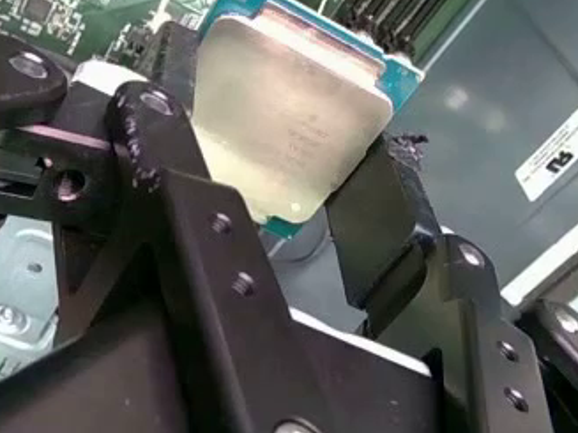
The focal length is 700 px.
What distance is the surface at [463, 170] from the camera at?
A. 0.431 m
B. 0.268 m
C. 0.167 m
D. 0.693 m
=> B
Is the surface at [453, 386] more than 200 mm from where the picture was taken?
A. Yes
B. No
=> B
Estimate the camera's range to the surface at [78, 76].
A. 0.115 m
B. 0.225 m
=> A
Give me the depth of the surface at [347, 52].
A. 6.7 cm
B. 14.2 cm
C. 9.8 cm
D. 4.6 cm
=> B
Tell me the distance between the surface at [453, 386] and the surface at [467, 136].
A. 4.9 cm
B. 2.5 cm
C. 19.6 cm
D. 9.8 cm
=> C
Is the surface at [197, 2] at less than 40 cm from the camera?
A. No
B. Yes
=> B
